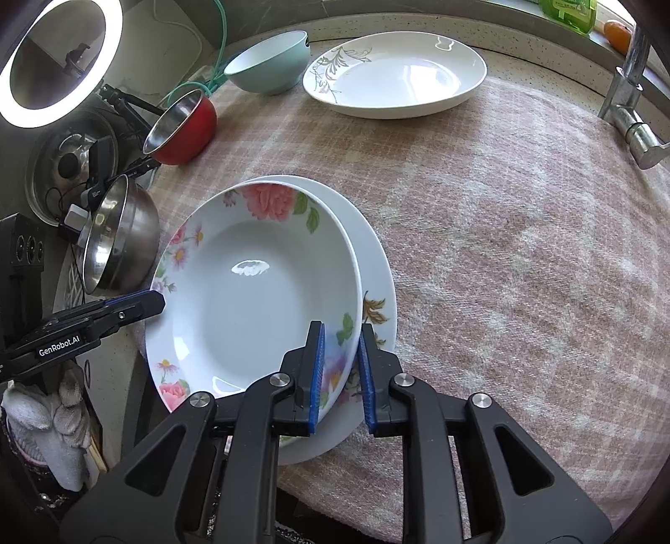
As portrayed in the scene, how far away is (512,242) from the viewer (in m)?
0.138

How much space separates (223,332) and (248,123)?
23.7 centimetres

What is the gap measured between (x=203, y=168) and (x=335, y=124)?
0.165 meters

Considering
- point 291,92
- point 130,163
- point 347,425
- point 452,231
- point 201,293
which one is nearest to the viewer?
point 347,425

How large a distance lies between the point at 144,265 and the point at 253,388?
23.8cm

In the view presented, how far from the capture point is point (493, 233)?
0.471 feet

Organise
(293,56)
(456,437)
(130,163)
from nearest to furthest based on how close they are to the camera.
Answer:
(456,437), (293,56), (130,163)

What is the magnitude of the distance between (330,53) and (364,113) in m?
0.141

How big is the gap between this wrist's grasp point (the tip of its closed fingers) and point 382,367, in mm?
45

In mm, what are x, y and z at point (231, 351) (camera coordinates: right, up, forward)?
(-74, -62, 165)

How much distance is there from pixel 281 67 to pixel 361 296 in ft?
0.839

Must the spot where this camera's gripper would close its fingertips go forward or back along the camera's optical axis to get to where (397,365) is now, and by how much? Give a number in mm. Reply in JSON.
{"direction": "back", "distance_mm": 40}

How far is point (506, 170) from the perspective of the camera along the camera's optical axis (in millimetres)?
151

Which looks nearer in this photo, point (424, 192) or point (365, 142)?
point (424, 192)

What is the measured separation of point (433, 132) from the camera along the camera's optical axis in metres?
0.179

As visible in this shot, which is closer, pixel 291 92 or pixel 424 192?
pixel 424 192

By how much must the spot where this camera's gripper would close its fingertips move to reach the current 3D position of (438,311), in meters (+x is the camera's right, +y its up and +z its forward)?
(0.060, 0.009, 0.015)

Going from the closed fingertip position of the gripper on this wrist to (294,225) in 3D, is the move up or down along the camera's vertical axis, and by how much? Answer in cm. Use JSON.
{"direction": "up", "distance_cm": 6.1}

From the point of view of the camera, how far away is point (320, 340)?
10.5cm

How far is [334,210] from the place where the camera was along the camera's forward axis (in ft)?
0.504

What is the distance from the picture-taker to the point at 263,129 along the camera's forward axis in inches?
9.69

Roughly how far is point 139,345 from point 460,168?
1.205 feet

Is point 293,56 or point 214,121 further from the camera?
point 214,121

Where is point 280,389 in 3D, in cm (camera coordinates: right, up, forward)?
(-1.7, -3.9, 7.3)

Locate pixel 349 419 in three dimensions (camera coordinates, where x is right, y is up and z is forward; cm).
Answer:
(0.7, -8.0, 11.7)

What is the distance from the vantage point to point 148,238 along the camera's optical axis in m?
0.218

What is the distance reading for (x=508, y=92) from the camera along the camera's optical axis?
0.559 ft
